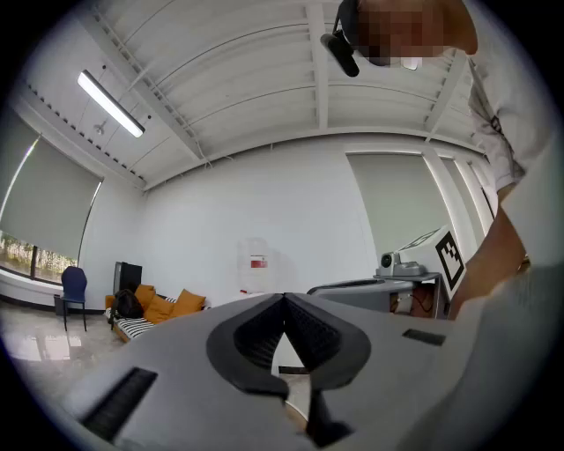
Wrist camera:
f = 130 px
Looking at this photo, what's the depth of the surface at (249, 281), in centimeters? Use a full sentence.

The distance between the lens and the surface at (249, 281) is 101 centimetres.

Looking at this photo, what's the depth of the surface at (367, 167), in centimeters? Use a full sentence.

The distance between the lens and the surface at (367, 167) is 157 centimetres.

Looking at this photo, what's the depth of the surface at (322, 320), in centimeters? Use a full sentence.

The distance between the lens and the surface at (322, 320) is 6 centimetres.

Looking at this photo, what's the depth of the surface at (256, 281), in centimeters? Use a full sentence.

The distance between the lens and the surface at (256, 281) is 103 centimetres.

Looking at this photo, what's the depth of the surface at (355, 130), in centimeters? Use a full sentence.

The distance between the lens and the surface at (355, 130) is 153 centimetres.

Looking at this photo, what's the depth of the surface at (326, 137), in centimeters? Use a full sentence.

The distance between the lens and the surface at (326, 137) is 176 centimetres.

how far is the surface at (326, 137) from the surface at (249, 281) in real life
Give it in centimeters. Use a full sentence.

The surface at (249, 281) and the surface at (326, 137) sit about 216 centimetres from each other.

